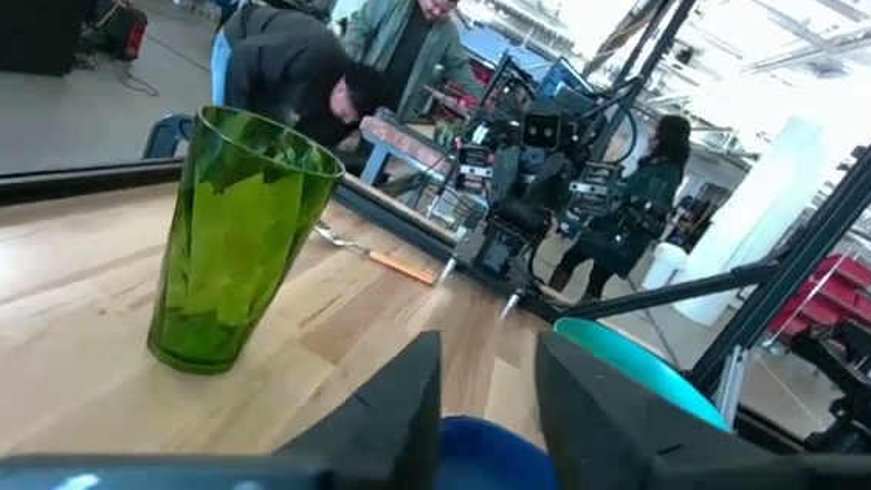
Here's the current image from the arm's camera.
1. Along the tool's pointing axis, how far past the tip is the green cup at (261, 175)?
178 mm
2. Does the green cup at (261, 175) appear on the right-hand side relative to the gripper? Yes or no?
no
